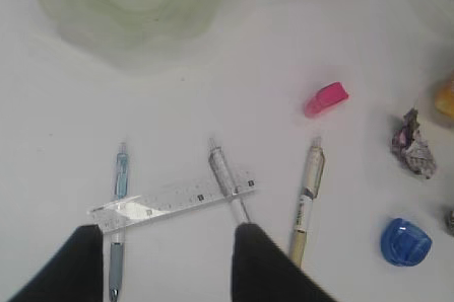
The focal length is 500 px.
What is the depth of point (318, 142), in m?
0.490
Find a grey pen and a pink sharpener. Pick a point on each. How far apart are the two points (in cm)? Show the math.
Grey pen: at (116, 257), depth ≈ 44.8 cm
Pink sharpener: at (333, 94), depth ≈ 46.9 cm
Offset across the image ≈ 25.0 cm
Depth offset = 46.9 − 44.8 = 2.1 cm
Distance = √(offset across the image² + depth offset²) = √(25.0² + 2.1²) = 25.1 cm
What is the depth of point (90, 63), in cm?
50.6
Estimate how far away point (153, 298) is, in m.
0.450
